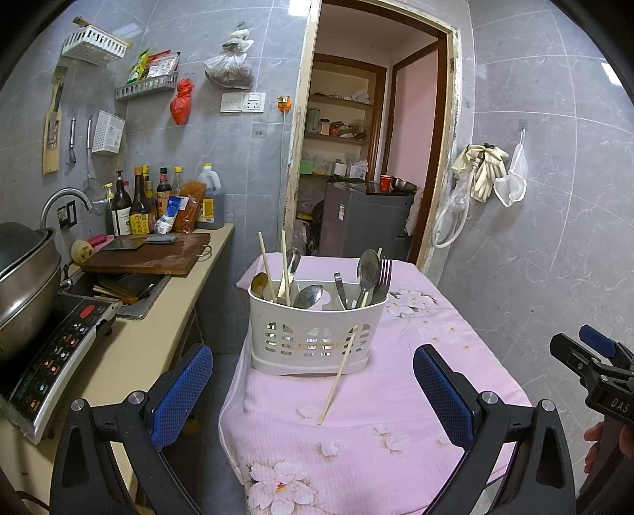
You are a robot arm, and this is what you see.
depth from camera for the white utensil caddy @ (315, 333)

30.7 centimetres.

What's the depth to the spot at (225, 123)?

76.3 centimetres.

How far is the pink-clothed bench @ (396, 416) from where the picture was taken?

28.3 centimetres.

